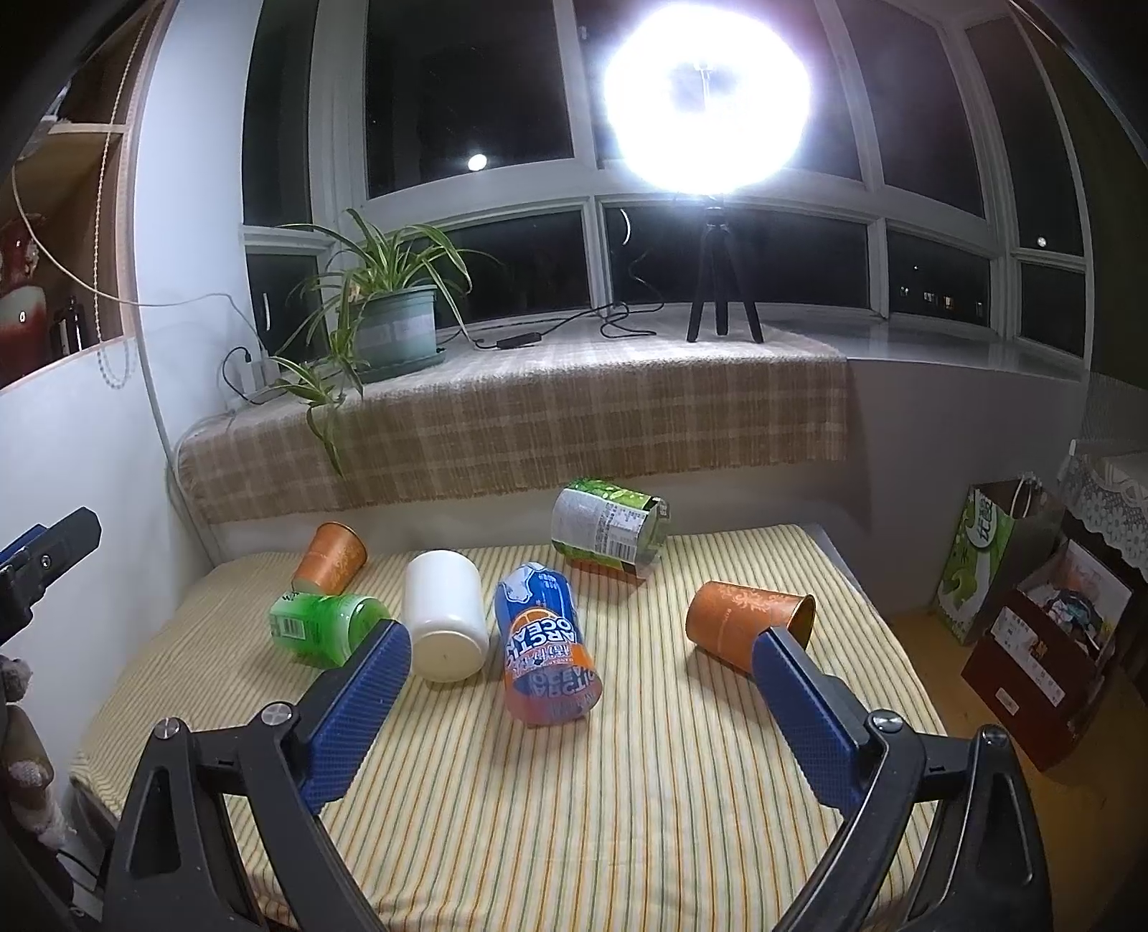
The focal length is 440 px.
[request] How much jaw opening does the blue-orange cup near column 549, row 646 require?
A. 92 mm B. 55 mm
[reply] B.
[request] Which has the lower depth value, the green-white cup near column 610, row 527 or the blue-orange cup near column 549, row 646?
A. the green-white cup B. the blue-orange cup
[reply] B.
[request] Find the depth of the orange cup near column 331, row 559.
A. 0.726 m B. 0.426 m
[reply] B.
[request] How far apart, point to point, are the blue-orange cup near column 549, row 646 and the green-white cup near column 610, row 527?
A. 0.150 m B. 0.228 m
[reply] A.
